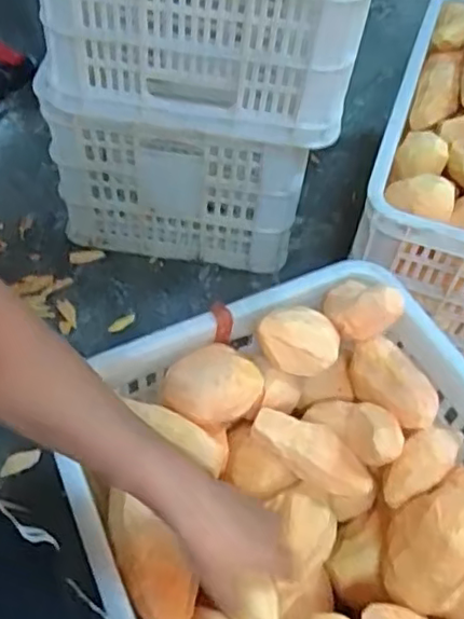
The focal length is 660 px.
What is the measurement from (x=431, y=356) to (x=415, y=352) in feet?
0.052

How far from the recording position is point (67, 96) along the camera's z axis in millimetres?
748

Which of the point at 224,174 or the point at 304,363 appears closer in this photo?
the point at 304,363

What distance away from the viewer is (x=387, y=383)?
0.613 metres

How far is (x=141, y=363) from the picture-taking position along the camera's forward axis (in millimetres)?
614

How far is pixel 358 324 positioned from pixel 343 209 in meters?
0.532

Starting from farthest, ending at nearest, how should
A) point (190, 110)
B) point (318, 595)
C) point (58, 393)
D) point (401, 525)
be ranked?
point (190, 110)
point (318, 595)
point (401, 525)
point (58, 393)

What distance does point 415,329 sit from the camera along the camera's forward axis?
0.626 meters

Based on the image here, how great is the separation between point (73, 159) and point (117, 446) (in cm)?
54.8

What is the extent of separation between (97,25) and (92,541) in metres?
0.502

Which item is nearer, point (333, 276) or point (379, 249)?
point (333, 276)

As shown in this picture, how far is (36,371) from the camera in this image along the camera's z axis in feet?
1.287

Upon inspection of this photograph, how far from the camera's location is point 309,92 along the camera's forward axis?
716mm

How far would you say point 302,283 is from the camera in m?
0.645

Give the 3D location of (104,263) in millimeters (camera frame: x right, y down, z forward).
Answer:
(-193, -71, 989)

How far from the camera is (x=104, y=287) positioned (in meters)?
0.965

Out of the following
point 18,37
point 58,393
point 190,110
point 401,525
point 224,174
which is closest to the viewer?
point 58,393

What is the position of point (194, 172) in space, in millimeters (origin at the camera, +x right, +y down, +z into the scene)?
(-49, -182, 856)

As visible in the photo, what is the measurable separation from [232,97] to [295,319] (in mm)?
278

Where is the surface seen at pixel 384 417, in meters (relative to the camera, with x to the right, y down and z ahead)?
(0.135, 0.095, 0.596)

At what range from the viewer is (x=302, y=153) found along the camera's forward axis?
786 millimetres

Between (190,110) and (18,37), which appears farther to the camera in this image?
(18,37)

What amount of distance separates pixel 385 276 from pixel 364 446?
0.554 ft
